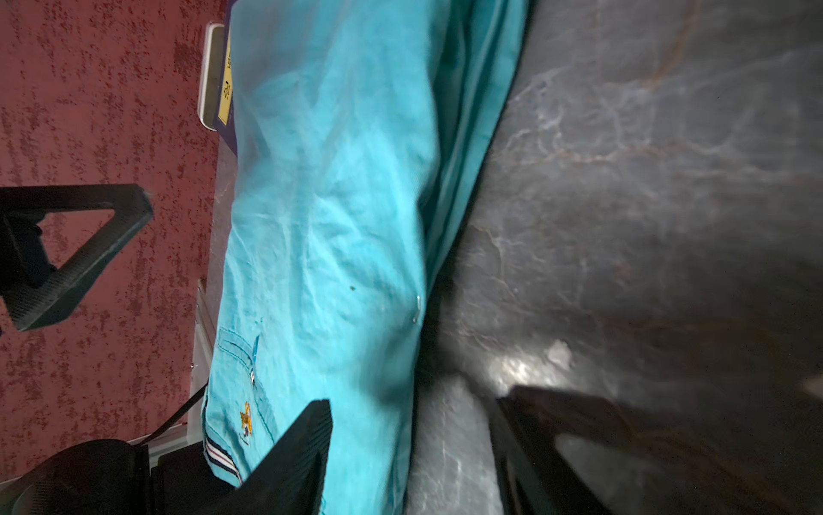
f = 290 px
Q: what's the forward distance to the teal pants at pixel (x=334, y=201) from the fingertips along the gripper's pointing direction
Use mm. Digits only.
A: 54
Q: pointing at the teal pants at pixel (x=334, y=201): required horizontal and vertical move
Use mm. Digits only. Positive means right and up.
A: -31, 53
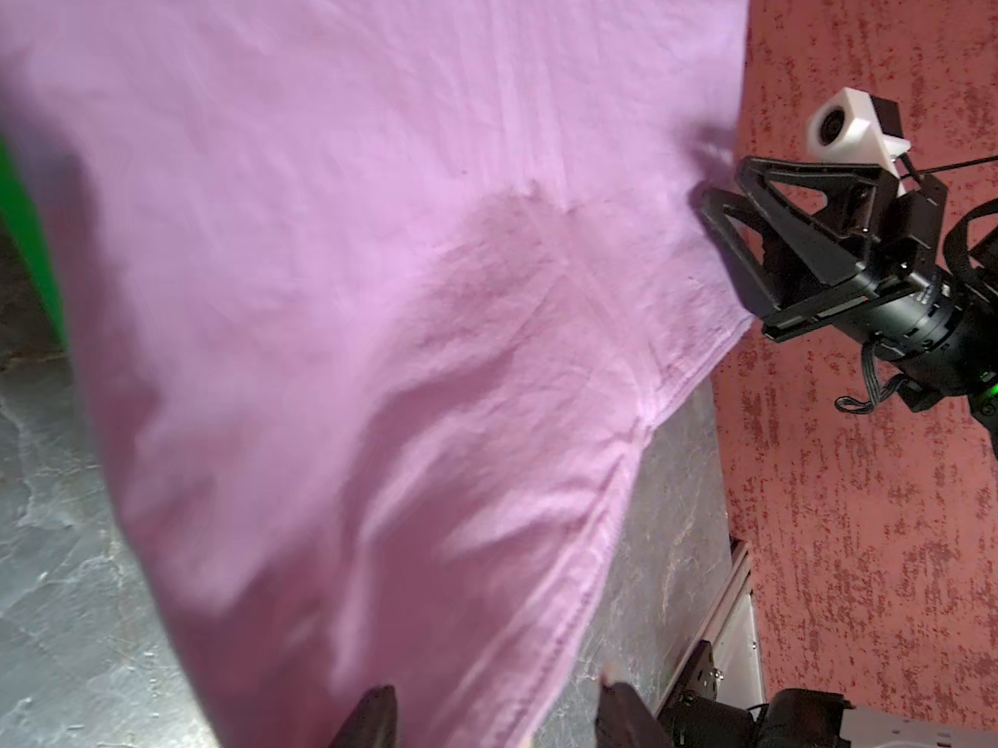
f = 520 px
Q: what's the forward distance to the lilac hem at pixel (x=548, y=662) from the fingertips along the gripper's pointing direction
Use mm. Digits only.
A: 14
